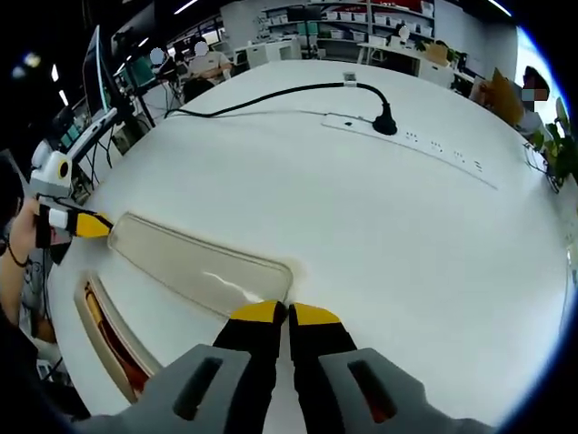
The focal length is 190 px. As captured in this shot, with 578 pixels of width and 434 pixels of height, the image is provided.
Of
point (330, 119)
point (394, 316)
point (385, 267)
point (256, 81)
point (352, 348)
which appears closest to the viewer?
point (352, 348)

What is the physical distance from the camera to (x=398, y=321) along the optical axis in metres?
0.10

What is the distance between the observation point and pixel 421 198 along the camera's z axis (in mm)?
160

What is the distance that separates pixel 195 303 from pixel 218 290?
0.02m

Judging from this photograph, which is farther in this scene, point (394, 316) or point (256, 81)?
point (256, 81)

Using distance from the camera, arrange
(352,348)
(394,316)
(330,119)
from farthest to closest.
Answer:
(330,119), (394,316), (352,348)

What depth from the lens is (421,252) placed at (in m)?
0.13

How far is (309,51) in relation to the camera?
238.5 centimetres

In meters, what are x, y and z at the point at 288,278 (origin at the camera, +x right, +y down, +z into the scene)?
(0.000, 0.045, 0.134)

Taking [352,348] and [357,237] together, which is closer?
[352,348]

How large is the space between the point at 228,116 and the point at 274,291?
0.33m

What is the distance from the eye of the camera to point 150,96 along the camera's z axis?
114.3 centimetres

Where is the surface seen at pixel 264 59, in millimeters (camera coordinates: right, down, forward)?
(-373, -2420, 2205)

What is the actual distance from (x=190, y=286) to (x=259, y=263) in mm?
63

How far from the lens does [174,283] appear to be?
0.457 feet

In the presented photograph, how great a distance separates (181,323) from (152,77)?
175.8 cm

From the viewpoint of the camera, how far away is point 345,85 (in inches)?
7.93

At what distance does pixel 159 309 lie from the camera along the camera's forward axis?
0.12 m

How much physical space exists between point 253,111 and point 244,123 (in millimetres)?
48

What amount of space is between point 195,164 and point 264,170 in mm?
107

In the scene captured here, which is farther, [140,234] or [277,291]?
[140,234]

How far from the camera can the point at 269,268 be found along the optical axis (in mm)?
140

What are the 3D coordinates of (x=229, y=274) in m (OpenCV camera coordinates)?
(-0.046, 0.045, 0.141)
